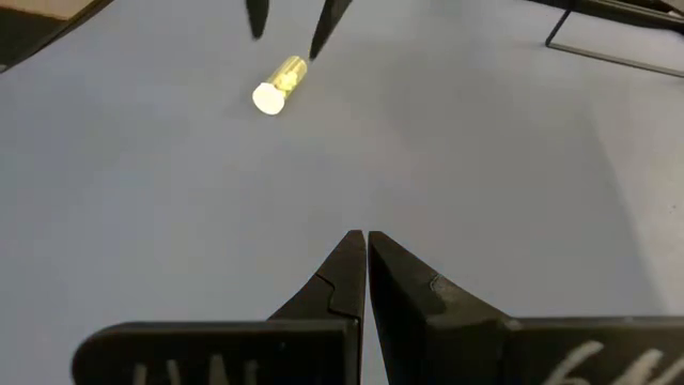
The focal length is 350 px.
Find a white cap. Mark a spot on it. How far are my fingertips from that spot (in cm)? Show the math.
Where the fingertips would meet: at (373, 249), depth ≈ 10.9 cm
White cap: at (267, 95), depth ≈ 29.4 cm
Ahead = object depth - fingertip depth = 29.4 - 10.9 = 18.5 cm
Right of the fingertips ≈ -7.1 cm
Down from the fingertips ≈ -9.8 cm
Total distance = sqrt(ahead^2 + right^2 + down^2) = sqrt(18.5^2 + (-7.1)^2 + (-9.8)^2) = 22.1 cm
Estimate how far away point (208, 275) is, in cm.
22.0
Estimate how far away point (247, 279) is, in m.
0.222
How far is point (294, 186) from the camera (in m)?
0.268
